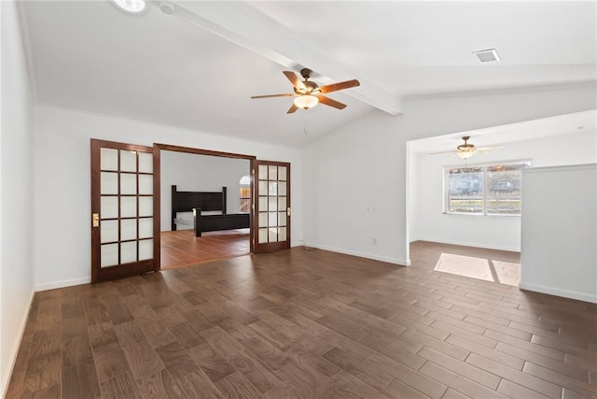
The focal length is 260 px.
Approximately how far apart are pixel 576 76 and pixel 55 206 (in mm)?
6889

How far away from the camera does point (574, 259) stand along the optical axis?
333 centimetres

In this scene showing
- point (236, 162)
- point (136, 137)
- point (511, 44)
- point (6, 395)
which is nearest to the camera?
point (6, 395)

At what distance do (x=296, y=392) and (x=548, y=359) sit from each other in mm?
2032

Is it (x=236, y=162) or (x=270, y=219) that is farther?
(x=236, y=162)

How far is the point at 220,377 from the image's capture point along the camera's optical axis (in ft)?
6.08

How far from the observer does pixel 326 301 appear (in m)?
3.22

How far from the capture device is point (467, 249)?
20.4ft

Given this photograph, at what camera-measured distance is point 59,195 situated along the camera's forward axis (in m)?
3.67

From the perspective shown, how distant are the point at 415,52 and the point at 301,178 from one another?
4.29m

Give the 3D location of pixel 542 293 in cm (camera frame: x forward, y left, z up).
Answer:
(346, -325, -126)

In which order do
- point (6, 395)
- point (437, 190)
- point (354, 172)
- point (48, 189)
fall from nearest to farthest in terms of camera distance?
point (6, 395), point (48, 189), point (354, 172), point (437, 190)

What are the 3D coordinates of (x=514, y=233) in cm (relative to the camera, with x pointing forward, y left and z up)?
(596, -495, -77)

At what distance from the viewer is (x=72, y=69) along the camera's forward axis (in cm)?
297

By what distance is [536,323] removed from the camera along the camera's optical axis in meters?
2.64

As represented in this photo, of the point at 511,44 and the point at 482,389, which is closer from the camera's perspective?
the point at 482,389

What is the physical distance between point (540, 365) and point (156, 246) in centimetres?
501

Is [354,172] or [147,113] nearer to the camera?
[147,113]

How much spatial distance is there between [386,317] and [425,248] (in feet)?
14.3

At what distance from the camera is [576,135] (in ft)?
16.9

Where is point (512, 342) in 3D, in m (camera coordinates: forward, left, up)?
(2.30, -1.90, -1.27)

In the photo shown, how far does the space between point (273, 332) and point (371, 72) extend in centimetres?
352

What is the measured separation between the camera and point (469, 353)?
214 cm
